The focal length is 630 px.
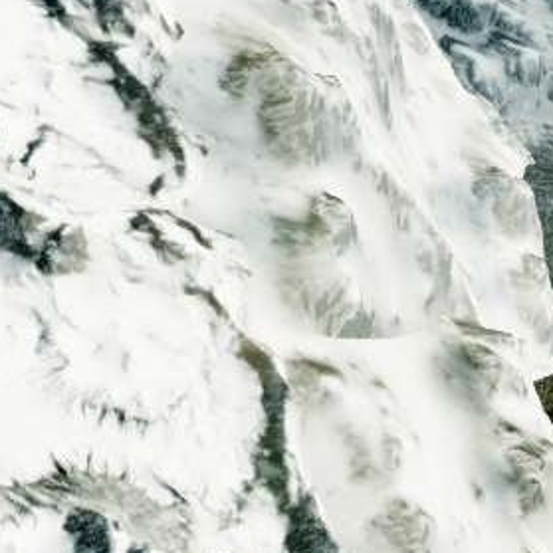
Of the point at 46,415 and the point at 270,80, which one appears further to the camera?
the point at 270,80

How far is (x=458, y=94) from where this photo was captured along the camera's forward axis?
1102 centimetres

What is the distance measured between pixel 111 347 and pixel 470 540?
136 inches

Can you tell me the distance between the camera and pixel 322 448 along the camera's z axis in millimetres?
4604

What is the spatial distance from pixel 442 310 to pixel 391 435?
2735 mm

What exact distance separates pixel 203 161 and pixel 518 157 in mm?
7789

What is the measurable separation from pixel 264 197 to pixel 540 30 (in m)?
10.9

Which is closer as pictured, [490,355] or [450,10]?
[490,355]

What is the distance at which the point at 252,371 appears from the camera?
179 inches

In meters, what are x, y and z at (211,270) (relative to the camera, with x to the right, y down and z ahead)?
(-0.45, -0.02, 4.65)

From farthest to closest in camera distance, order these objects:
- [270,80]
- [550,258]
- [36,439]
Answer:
1. [550,258]
2. [270,80]
3. [36,439]

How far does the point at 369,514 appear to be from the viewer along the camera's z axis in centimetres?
455

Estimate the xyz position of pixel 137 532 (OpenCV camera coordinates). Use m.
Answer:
(-0.68, 1.29, 3.16)

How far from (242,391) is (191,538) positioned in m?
1.18

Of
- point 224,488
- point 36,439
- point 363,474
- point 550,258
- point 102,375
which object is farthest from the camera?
point 550,258

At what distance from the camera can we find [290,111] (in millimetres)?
5815

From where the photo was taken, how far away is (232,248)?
4.95 metres

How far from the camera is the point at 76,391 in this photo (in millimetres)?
3532

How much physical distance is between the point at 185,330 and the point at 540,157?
9.46m

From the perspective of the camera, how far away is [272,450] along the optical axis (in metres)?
4.31

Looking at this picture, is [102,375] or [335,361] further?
[335,361]

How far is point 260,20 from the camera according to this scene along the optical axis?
6.82 meters

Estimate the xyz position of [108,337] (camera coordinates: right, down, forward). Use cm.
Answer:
(-97, 38, 384)
